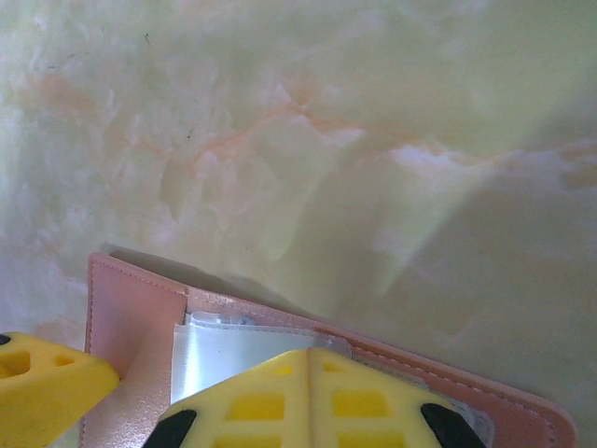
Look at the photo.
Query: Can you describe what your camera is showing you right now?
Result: I'm looking down at a pale green and cream marbled surface with orange veins and a few tiny dark specks. Near the bottom is an open pinkish-brown card holder with stitched edges and clear plastic sleeves. Yellow gripper fingers with black parts cover some of it, and a soft shadow falls across the right side.
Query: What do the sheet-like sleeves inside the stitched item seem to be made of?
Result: Clear plastic
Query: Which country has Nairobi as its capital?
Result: Kenya
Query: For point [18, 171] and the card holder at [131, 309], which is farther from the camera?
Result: Point [18, 171] is the more distant one.
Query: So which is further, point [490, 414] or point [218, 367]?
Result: Point [218, 367], by depth.
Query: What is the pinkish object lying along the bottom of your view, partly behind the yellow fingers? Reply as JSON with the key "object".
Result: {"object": "card holder"}
